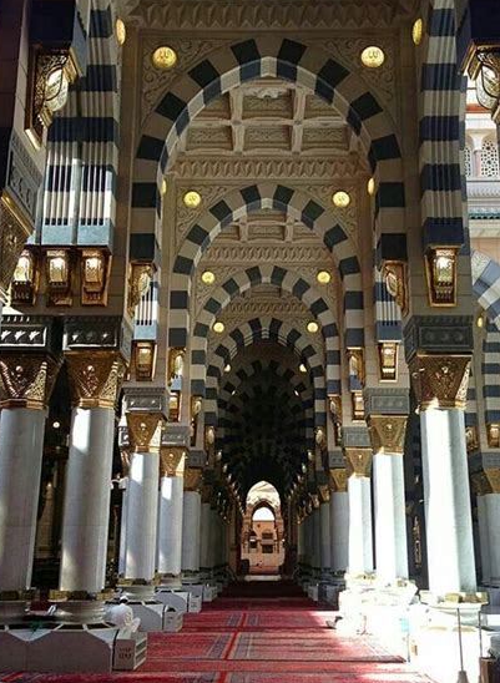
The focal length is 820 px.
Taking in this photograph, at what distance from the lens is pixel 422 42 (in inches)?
361

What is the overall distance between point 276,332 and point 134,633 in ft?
45.0

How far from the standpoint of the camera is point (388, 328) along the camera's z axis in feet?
39.2

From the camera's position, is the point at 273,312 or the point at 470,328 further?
the point at 273,312

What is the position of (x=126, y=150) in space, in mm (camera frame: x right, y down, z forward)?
(-1391, -2156, 9328)

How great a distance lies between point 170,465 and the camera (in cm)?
1477

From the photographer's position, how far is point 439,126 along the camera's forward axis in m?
9.05

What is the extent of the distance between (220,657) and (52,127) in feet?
18.9

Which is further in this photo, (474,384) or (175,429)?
(474,384)

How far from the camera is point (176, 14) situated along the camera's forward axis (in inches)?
388

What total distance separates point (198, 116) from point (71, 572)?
7.32 meters

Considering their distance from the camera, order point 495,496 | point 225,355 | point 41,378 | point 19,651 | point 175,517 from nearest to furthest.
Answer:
point 19,651 < point 41,378 < point 175,517 < point 495,496 < point 225,355

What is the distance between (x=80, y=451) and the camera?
8.35m

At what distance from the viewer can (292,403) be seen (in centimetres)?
2678

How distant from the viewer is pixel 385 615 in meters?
10.2

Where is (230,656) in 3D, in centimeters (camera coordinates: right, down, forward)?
(-20, 322, 840)

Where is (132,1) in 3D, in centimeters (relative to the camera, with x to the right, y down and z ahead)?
(-136, -393, 961)

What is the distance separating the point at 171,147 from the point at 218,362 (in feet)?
35.3

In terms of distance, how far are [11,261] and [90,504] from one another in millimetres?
3675

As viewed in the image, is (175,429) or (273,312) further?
(273,312)

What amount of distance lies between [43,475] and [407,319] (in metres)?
11.9

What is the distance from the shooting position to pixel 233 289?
17236 millimetres

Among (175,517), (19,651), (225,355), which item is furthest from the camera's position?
(225,355)
